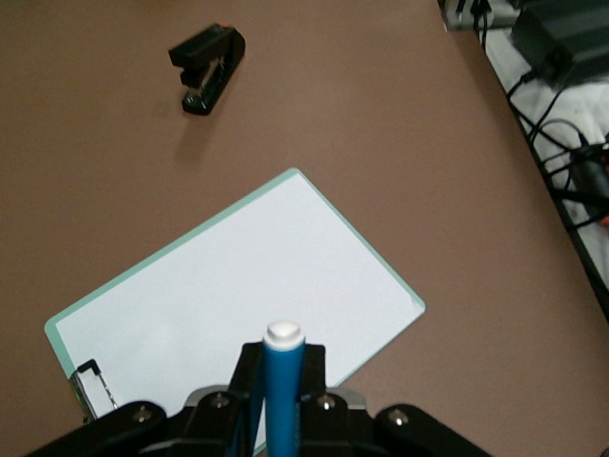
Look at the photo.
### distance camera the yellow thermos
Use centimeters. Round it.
I can't spot any yellow thermos.

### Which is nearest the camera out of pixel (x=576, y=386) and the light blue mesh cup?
I don't see the light blue mesh cup anywhere in the frame.

